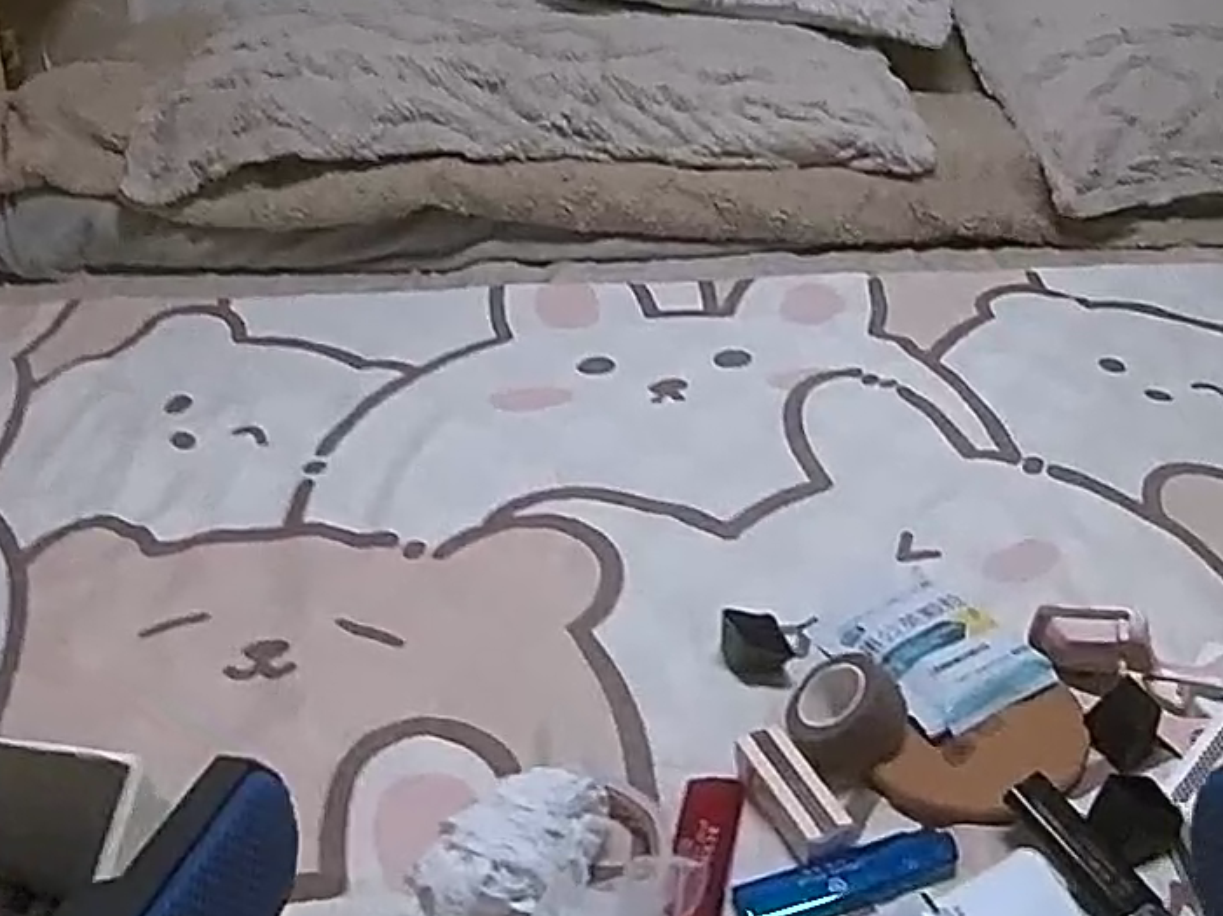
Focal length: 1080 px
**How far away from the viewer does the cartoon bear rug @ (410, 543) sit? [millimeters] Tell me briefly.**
532mm, roughly.

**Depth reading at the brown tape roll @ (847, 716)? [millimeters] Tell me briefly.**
Estimated at 391mm.

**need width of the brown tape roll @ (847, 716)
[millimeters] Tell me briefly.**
About 43mm, judging by the image.

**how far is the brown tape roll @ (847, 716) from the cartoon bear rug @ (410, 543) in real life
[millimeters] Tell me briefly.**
roughly 256mm

